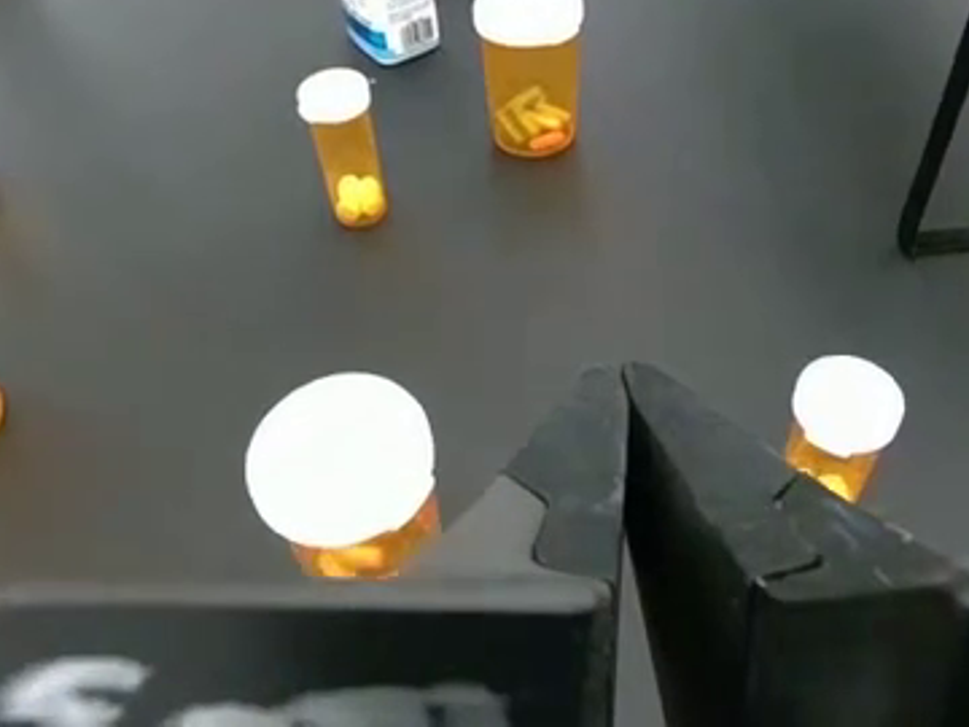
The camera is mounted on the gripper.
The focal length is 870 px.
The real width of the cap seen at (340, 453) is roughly 4 cm.
